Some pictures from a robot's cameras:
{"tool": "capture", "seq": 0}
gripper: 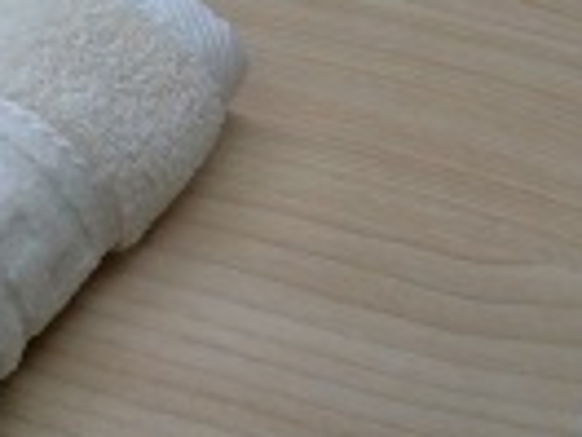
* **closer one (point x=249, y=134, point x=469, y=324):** Point x=469, y=324
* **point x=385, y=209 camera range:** 20.5 centimeters
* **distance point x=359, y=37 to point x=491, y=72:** 3.4 centimeters
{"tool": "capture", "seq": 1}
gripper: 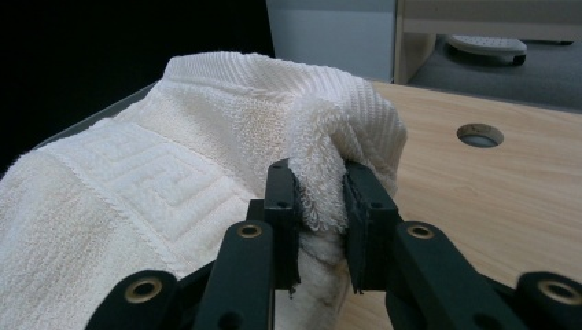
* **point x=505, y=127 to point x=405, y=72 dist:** 128.2 centimeters
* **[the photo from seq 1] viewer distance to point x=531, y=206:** 27.3 centimeters
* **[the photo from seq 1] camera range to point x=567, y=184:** 28.4 centimeters
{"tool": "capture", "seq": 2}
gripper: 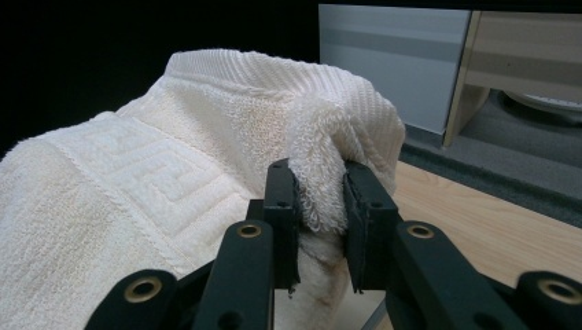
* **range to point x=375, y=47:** 134.3 centimeters
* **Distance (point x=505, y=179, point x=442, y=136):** 31.0 centimeters
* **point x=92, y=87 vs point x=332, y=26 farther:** Point x=332, y=26
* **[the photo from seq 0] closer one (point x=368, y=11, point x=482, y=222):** Point x=482, y=222
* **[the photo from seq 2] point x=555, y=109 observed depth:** 140.6 centimeters
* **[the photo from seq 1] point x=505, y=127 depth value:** 36.1 centimeters
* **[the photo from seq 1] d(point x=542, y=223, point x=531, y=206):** 1.9 centimeters
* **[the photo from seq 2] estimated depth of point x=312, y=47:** 120.4 centimeters
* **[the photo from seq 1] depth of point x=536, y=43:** 163.9 centimeters
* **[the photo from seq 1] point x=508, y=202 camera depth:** 28.1 centimeters
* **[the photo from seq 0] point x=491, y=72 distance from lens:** 23.7 centimeters
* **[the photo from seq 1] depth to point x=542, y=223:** 26.0 centimeters
